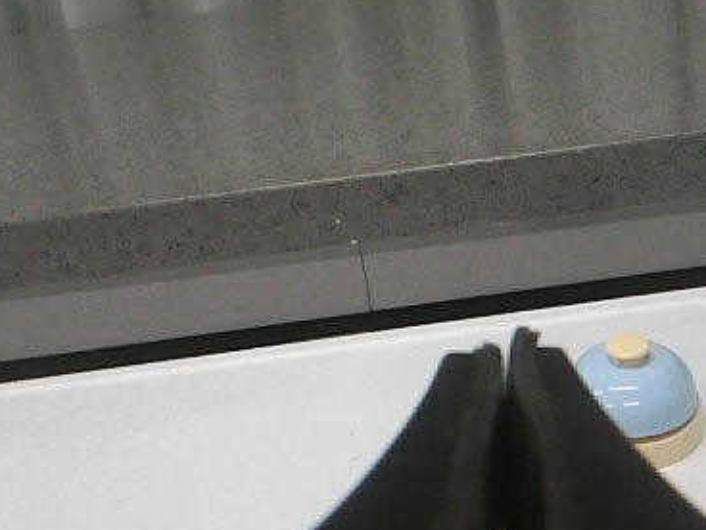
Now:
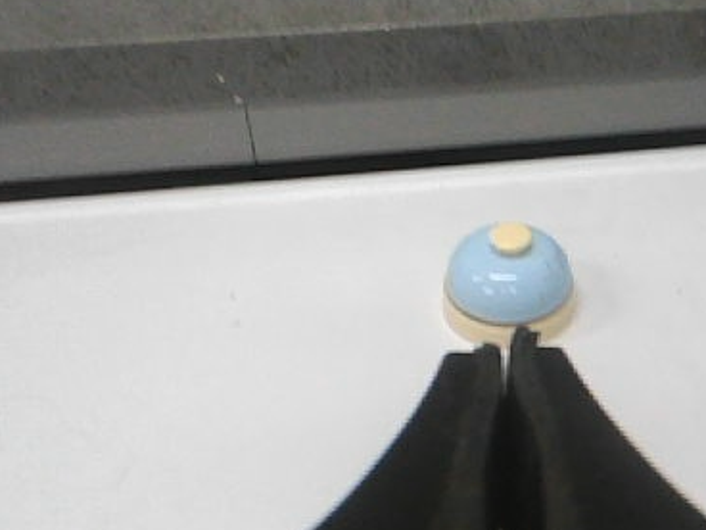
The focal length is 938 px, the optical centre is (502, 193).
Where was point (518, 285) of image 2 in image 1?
[640, 396]
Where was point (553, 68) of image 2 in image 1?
[657, 193]
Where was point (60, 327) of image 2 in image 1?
[184, 468]
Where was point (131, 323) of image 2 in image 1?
[253, 460]
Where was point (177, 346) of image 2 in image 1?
[297, 480]
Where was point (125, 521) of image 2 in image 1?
out of view
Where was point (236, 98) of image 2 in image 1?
[353, 242]
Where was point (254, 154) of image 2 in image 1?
[370, 302]
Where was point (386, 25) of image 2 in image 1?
[492, 161]
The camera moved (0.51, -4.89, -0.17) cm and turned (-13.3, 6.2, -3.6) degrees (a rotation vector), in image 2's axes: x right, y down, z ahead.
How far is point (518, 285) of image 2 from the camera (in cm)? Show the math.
Match in image 1: (640, 396)
Lens distortion: small
Corrected for the turn = (640, 396) rotated by (13.3, -6.2, 3.6) degrees = (529, 179)
Parallax in y = 179 - 285 = -106 px
Pixels from centre = 179 - 193 = -14 px
Depth = (focal length * move down - pixels from centre * move ahead) / parallax = (938 * (-4.89) - (-14) * (-0.17)) / (-106) = (-4586.82 - 2.38) / (-106) = -4589.2 / (-106) = 43.3 cm
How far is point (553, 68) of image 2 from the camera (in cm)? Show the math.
Match in image 1: (657, 193)
Lens distortion: small
Corrected for the turn = (657, 193) rotated by (13.3, -6.2, 3.6) degrees = (563, -21)
Parallax in y = -21 - 68 = -89 px
Pixels from centre = -21 - 193 = -214 px
Depth = (focal length * move down - pixels from centre * move ahead) / parallax = (938 * (-4.89) - (-214) * (-0.17)) / (-89) = (-4586.82 - 36.38) / (-89) = -4623.2 / (-89) = 51.9 cm
